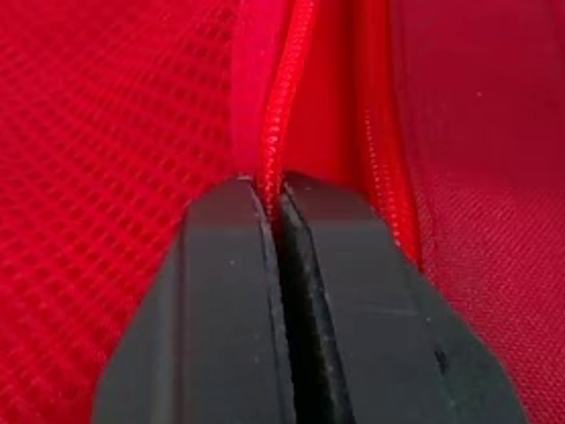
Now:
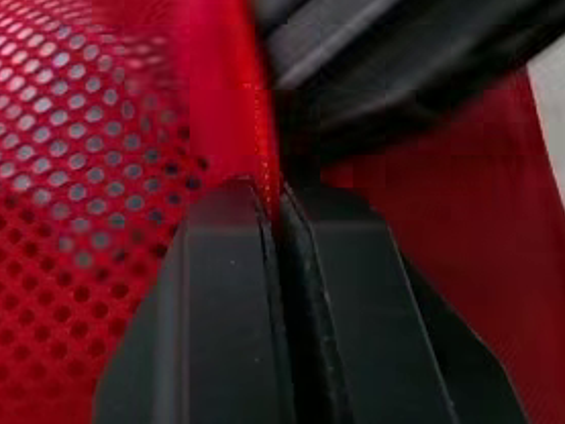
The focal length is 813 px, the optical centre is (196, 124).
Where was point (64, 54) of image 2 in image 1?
moved
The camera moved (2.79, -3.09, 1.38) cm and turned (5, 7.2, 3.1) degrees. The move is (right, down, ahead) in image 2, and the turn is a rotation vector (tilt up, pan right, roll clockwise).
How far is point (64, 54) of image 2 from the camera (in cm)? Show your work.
Same point in image 1: it moved, so can't triangulate
Estimated depth ≈ 13.6 cm
